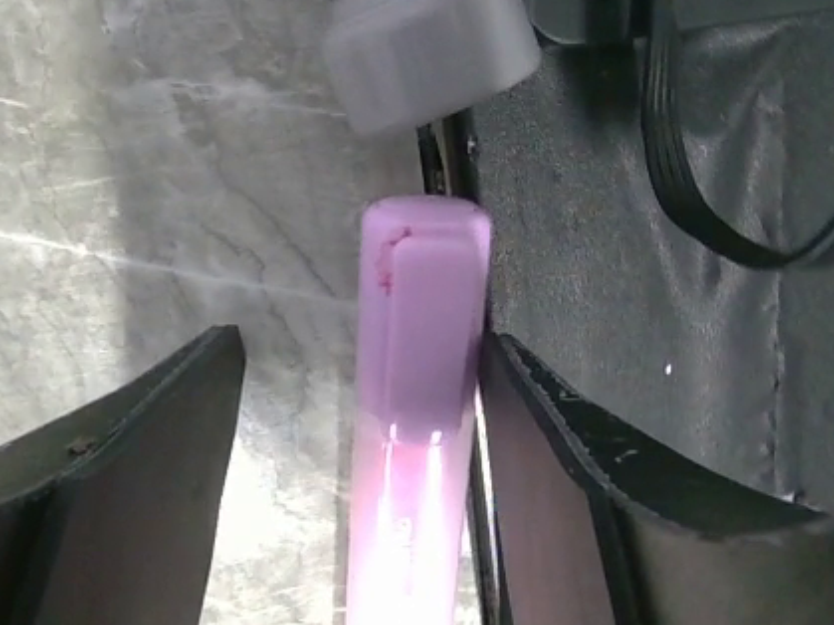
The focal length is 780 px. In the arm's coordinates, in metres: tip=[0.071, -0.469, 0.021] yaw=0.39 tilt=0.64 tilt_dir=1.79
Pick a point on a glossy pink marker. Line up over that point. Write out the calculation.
Glossy pink marker: pixel (415, 458)
Where the gripper would land: (360, 346)
Error right in the image ≈ 0.009 m
Error up in the image ≈ -0.019 m
Image right, in the arm's axes = (cos(yaw), sin(yaw)) = (cos(0.39), sin(0.39)) = (0.925, 0.380)
Image up, in the arm's axes = (-sin(yaw), cos(yaw)) = (-0.380, 0.925)
Move = error right × image right + error up × image up = 0.009 × (0.925, 0.380) + (-0.019) × (-0.380, 0.925) = (0.016, -0.014) m
Goal = tip + move = (0.071, -0.469) + (0.016, -0.014) = (0.087, -0.483) m
Distance to move = √(0.016² + (-0.014)²) = 0.021 m
Lined up before moving (within 0.02 m)? 0.021 ≥ 0.02, so no
